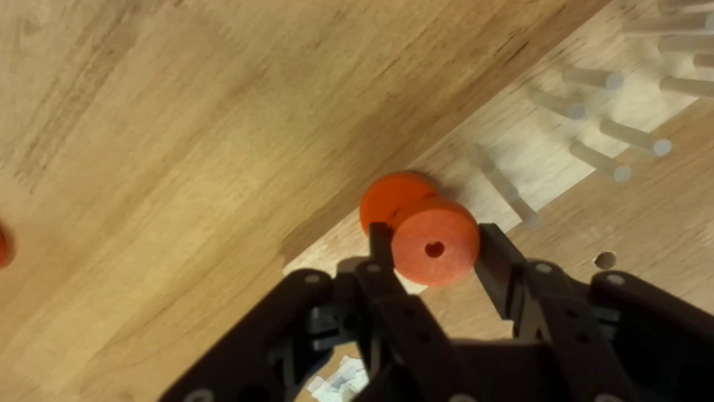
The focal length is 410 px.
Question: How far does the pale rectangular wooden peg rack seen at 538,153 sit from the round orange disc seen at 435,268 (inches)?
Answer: 2.6 inches

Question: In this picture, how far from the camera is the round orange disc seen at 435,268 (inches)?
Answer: 6.3 inches

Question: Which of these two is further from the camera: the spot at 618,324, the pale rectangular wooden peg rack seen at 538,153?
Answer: the pale rectangular wooden peg rack seen at 538,153

